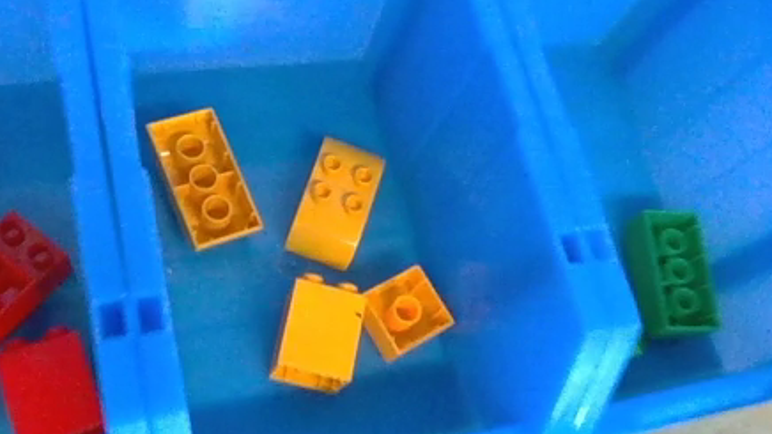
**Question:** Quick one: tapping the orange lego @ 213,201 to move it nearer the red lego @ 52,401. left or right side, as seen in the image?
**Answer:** Right.

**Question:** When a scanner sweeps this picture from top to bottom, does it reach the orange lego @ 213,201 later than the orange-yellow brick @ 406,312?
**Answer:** No.

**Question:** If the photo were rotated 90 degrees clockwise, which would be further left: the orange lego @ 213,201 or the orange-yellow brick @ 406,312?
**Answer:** The orange-yellow brick.

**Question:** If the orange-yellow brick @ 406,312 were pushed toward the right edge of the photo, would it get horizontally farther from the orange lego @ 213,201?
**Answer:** Yes.

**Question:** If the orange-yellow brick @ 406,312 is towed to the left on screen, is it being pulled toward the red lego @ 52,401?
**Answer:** Yes.

